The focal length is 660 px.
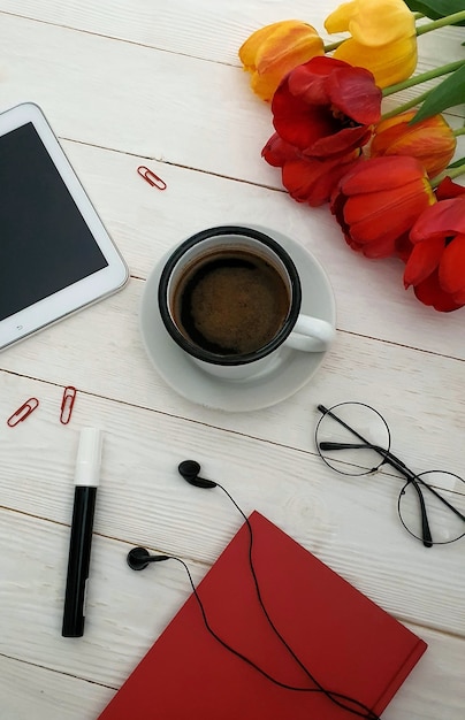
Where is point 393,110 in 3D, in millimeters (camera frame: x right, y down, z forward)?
(162, -251, 665)

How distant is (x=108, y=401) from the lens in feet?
2.31

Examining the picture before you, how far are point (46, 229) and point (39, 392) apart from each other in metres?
0.18

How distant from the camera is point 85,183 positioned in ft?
2.40

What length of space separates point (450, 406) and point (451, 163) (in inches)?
9.9

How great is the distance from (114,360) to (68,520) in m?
0.17

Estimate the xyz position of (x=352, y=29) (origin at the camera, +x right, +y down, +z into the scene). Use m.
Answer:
(0.11, -0.31, 0.62)

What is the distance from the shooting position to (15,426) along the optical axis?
27.7 inches

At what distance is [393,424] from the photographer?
692 mm

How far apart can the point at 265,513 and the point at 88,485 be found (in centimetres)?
18

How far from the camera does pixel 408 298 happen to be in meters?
0.71

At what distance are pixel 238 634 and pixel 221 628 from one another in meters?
0.02

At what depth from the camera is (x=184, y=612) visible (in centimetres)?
66

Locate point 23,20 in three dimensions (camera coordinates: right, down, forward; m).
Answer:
(-0.24, -0.39, 0.76)

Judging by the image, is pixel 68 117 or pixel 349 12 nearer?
pixel 349 12

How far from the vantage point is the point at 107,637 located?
667 millimetres

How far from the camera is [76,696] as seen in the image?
661mm

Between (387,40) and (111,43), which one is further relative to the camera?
(111,43)

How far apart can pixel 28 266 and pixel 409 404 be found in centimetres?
43

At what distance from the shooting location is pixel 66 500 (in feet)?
2.27
